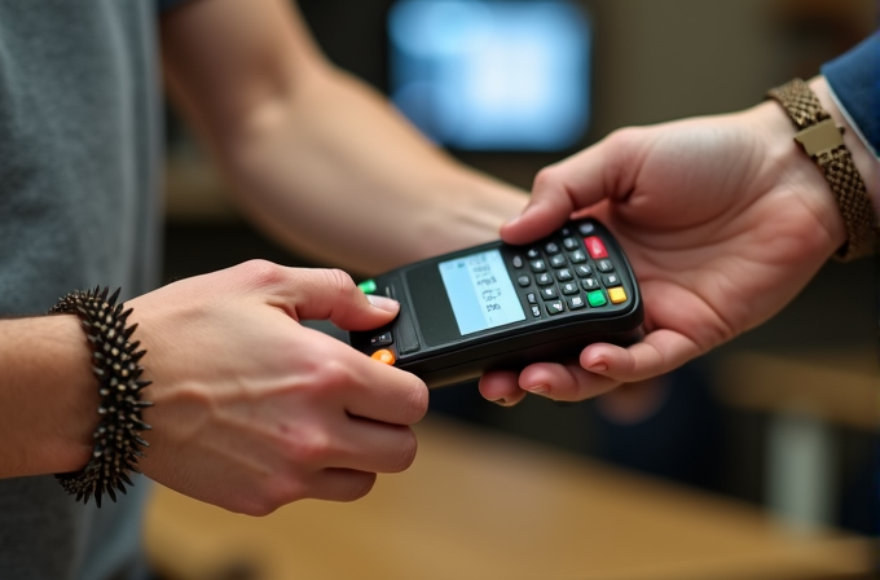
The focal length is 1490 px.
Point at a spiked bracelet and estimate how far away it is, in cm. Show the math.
Position in the image: (111, 395)
Edges: (106, 289), (111, 499)
Size in the image = sqrt((111 - 106)**2 + (499 - 289)**2) = 210 px
Actual size ~ 8.5 cm
Distance = focal length * actual size / size in the image = 1490 * 8.5 / 210 = 60.3 cm
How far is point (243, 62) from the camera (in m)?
0.916
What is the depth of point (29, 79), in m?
0.734
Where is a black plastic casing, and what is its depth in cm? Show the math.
Position in the image: (500, 343)
Edges: (350, 335), (639, 302)
Size in the image = sqrt((639 - 350)**2 + (335 - 302)**2) = 291 px
Actual size ~ 13.9 cm
Distance = focal length * actual size / size in the image = 1490 * 13.9 / 291 = 71.2 cm
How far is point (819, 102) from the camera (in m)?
0.762
